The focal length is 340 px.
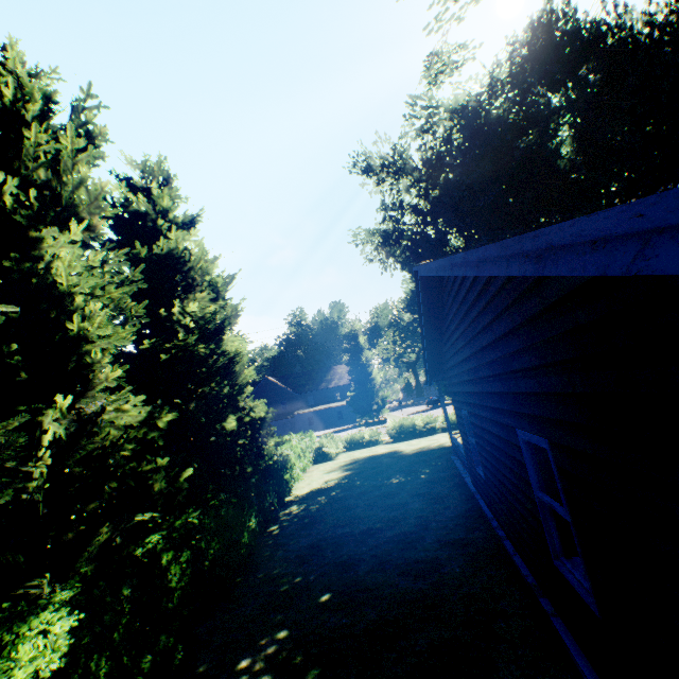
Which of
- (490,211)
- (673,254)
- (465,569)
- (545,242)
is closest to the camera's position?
(673,254)

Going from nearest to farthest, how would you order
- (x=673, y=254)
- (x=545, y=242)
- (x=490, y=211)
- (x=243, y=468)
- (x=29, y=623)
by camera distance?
(x=673, y=254) < (x=545, y=242) < (x=29, y=623) < (x=243, y=468) < (x=490, y=211)

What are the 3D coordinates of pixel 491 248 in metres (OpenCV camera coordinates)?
(0.83, -0.49, 1.85)

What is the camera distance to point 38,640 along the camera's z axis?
329 centimetres

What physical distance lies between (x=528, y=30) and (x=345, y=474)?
25182mm

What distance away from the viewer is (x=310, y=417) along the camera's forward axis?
2267 inches

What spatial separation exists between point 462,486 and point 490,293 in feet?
30.7

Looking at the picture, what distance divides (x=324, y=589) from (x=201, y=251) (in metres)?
10.3

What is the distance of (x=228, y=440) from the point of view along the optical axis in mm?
10570

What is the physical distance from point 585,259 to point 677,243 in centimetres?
38

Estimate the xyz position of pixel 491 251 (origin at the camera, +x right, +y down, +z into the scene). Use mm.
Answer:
(836, -481, 1865)

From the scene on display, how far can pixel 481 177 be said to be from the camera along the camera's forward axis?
1955 cm

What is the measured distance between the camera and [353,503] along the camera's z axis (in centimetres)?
1188

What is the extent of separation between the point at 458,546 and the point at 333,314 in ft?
231

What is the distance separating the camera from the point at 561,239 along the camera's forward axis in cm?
113

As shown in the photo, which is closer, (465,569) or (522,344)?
(522,344)

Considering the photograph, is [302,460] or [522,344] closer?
[522,344]

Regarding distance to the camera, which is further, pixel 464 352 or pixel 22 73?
pixel 22 73

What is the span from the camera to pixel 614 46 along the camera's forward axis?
1572 centimetres

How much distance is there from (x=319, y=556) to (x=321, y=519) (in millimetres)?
2758

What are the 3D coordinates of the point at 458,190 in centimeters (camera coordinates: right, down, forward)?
(790, -987, 2247)

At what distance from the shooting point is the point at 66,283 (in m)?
5.93

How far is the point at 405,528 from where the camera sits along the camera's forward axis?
28.8 feet
